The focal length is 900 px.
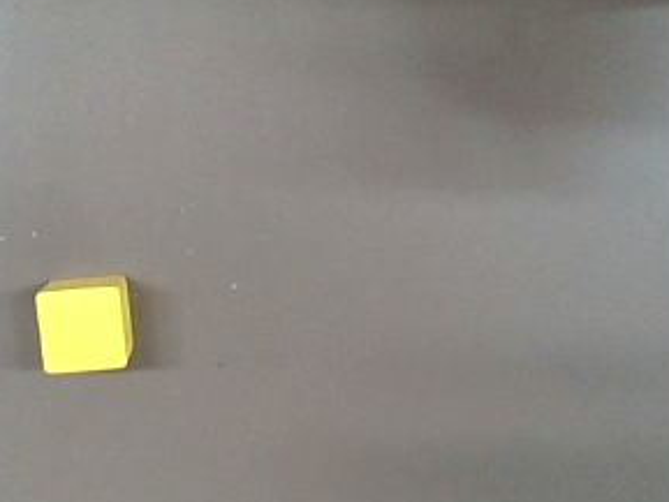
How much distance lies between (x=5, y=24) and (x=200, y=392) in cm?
26.2

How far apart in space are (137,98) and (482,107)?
21.6 cm

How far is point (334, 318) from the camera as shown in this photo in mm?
582

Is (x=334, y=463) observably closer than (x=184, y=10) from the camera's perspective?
No

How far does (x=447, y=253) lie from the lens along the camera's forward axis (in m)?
0.587

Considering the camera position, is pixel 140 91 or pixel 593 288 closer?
pixel 140 91

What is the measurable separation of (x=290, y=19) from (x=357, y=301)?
18.3cm

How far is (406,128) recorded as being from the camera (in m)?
0.574

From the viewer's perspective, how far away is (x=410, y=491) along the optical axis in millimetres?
604

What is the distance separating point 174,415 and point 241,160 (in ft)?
0.559

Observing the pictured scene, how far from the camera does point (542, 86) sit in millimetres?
583

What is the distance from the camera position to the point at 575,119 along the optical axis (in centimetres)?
58.8

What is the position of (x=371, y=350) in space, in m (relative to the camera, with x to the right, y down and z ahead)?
(0.023, 0.065, 0.588)

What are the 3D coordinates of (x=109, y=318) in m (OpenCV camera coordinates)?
(-0.131, 0.039, 0.511)

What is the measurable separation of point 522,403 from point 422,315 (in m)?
0.090

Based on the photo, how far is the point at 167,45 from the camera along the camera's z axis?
0.547 m

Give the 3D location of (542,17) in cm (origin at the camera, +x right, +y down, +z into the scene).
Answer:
(12.8, -14.5, 57.8)

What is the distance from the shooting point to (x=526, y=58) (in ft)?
1.900

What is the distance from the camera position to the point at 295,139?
0.565 m

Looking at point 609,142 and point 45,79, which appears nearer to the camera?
point 45,79

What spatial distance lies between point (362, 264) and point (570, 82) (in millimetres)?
173
